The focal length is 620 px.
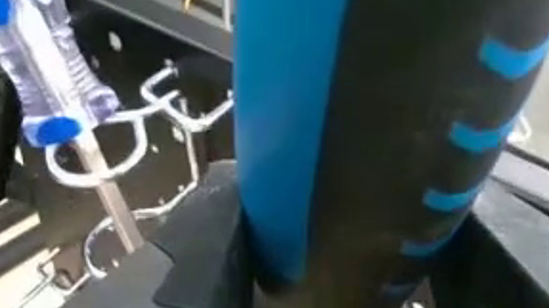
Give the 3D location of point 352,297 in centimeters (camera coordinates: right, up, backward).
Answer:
(1.1, -1.9, -8.8)

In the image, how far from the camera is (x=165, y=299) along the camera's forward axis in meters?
0.063

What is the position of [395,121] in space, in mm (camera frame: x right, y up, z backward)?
(12, 3, -62)

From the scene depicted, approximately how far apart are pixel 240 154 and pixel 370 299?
0.029 meters

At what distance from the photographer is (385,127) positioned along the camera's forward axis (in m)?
0.063

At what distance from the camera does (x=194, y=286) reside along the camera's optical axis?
66mm

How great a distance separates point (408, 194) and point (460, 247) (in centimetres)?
1.8

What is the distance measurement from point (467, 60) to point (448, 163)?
0.60 inches

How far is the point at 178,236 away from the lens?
77 millimetres

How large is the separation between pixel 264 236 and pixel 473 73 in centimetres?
3.8

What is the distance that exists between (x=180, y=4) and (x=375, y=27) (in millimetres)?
2889

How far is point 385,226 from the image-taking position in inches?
3.00

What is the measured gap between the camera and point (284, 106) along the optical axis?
0.214 ft

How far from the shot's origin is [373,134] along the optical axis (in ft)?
0.211

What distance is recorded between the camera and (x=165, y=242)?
7.5cm

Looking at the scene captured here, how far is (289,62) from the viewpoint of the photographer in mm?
61

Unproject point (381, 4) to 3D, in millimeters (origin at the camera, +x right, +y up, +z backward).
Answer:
(9, 13, -53)
